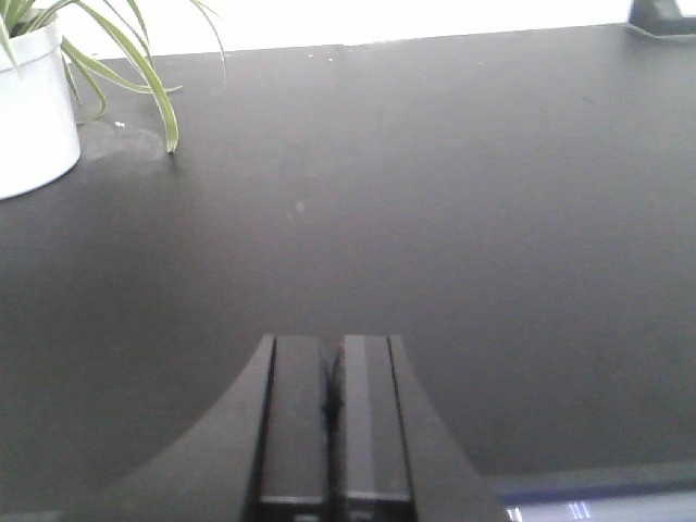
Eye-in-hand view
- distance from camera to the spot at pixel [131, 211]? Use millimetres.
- Roughly 454 millimetres.
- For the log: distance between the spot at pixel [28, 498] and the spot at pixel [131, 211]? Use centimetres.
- Roughly 26.0 centimetres.
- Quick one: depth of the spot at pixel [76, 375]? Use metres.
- Roughly 0.302 metres.
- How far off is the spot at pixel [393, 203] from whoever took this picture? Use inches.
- Roughly 17.3 inches.
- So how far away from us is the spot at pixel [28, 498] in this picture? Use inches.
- Roughly 9.3 inches.
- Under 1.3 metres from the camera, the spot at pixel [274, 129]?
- Yes.
